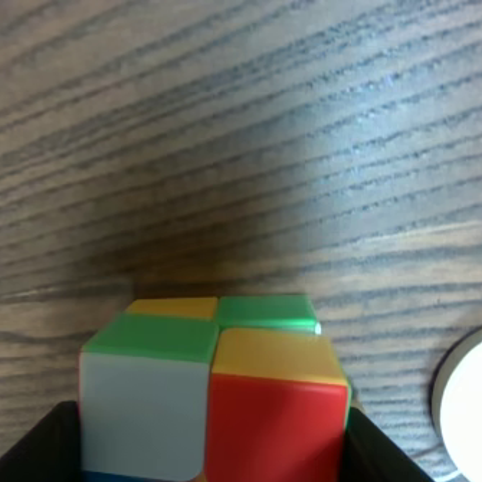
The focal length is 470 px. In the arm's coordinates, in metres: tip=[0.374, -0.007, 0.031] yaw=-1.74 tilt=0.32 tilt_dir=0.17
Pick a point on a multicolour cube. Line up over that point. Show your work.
Multicolour cube: at (215, 390)
Going straight down, the gripper lands at: (210, 425)
Gap right in the picture ≈ 0.003 m
Gap up in the picture ≈ 0.013 m
Picture right, in the arm's axes = (cos(yaw), sin(yaw)) = (cos(-1.74), sin(-1.74)) = (-0.168, -0.986)
Picture up, in the arm's axes = (-sin(yaw), cos(yaw)) = (0.986, -0.168)
Move = gap right × picture right + gap up × picture up = 0.003 × (-0.168, -0.986) + 0.013 × (0.986, -0.168) = (0.012, -0.005) m
New position = tip + move = (0.374, -0.007) + (0.012, -0.005) = (0.386, -0.012) m
Length of the move = √(0.012² + (-0.005)²) = 0.013 m
Lined up to begin with (within 0.02 m)? 0.013 < 0.02, so yes
